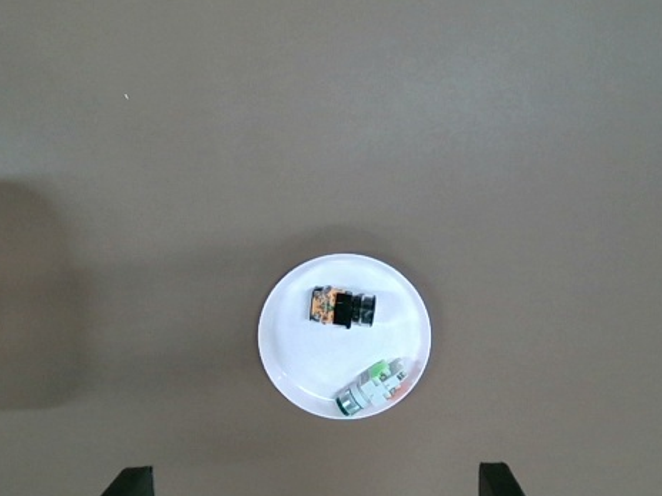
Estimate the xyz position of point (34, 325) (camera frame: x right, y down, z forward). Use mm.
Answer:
(-327, 86, 616)

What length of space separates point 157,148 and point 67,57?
0.12 metres

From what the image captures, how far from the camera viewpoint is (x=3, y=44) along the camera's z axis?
57.3cm

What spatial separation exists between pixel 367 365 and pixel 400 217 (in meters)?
0.17

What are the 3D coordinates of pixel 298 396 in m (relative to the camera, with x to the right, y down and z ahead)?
(-0.035, 0.164, 0.602)

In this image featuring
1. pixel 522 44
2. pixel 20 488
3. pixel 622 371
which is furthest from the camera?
pixel 20 488

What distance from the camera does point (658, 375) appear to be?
23.36 inches

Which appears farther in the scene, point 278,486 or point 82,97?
point 278,486

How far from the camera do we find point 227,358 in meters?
0.61

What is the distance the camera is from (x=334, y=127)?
1.873ft

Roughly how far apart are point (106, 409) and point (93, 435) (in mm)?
36

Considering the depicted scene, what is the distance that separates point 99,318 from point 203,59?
299 mm

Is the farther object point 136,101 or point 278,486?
point 278,486

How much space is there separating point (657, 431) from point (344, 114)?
1.635ft

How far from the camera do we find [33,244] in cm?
60.2

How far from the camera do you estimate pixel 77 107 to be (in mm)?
579

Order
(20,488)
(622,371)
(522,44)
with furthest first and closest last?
(20,488) > (622,371) > (522,44)

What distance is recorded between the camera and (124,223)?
1.951 feet

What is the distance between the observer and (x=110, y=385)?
62.3 cm

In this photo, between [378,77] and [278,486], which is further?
[278,486]

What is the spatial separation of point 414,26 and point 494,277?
0.27m

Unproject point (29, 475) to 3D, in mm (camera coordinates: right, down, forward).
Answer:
(-353, 267, 643)

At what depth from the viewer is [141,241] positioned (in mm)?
597
